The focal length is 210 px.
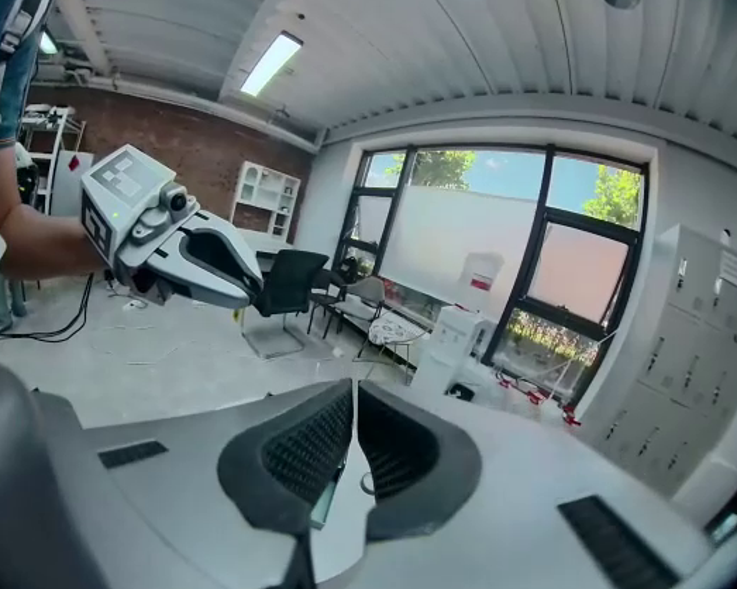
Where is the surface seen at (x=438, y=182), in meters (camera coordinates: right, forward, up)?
(0.953, 2.522, 1.462)

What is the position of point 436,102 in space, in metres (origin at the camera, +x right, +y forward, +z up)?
(0.886, 1.976, 2.346)

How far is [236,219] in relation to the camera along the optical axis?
128.94 inches

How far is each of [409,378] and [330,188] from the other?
3.333 metres

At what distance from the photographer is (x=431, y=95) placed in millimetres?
1871

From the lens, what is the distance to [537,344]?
1893mm

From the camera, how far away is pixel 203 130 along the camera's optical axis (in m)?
2.359

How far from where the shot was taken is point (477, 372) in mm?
1921

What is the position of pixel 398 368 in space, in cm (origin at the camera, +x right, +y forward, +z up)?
(34.3, 240.1, -85.2)

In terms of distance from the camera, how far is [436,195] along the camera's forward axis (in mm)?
2560

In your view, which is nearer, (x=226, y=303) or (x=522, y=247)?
(x=226, y=303)

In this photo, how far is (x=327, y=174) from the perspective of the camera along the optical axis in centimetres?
359.0

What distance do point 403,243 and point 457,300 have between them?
4.541 feet

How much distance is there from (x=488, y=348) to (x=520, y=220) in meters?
1.403

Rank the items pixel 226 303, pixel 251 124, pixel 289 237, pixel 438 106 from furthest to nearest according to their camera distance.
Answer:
pixel 289 237
pixel 251 124
pixel 438 106
pixel 226 303

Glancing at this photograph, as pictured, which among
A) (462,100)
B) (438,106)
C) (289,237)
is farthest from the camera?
(289,237)

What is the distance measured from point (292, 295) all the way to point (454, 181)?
7.775ft

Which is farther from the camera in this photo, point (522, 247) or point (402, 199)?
point (402, 199)

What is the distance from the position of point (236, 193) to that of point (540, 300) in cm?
457.6

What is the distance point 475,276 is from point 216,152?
4.313 metres

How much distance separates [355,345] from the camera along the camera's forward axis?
8.680ft

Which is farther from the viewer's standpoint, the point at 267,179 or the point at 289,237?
the point at 289,237

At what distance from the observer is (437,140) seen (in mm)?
2345
